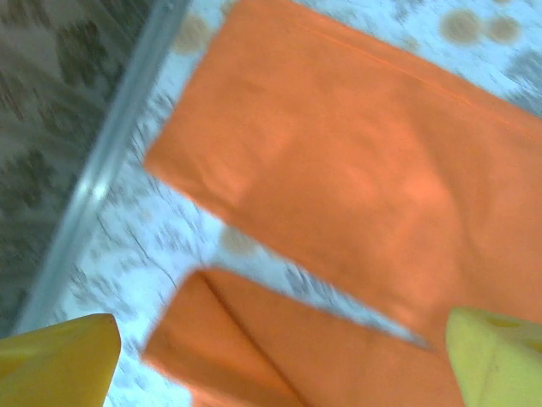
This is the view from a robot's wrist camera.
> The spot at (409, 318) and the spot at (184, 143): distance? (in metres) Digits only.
0.272
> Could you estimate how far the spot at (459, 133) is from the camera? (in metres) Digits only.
0.319
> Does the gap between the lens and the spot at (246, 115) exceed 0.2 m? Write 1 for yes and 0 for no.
1
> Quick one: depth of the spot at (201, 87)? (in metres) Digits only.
0.341
